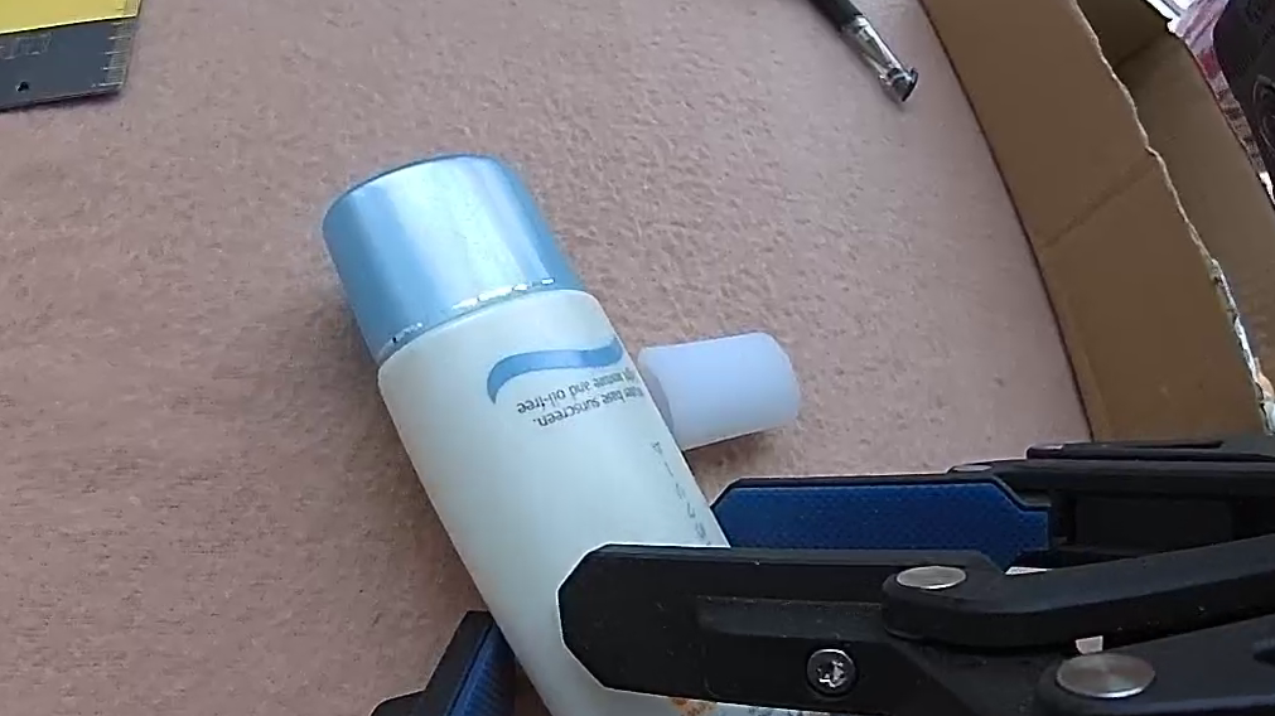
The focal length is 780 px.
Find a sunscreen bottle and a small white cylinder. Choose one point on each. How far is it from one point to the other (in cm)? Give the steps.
Sunscreen bottle: at (569, 526), depth ≈ 10.6 cm
Small white cylinder: at (733, 387), depth ≈ 15.5 cm
Offset across the image ≈ 3.4 cm
Depth offset = 15.5 - 10.6 = 4.9 cm
Distance = sqrt(offset across the image^2 + depth offset^2) = sqrt(3.4^2 + 4.9^2) = 6.0 cm
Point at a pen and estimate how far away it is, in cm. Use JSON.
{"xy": [853, 28], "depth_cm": 24.5}
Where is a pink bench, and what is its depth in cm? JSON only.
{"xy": [39, 450], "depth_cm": 9.8}
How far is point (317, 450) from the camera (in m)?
0.123
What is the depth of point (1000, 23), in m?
0.255
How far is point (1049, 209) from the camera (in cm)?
24.5
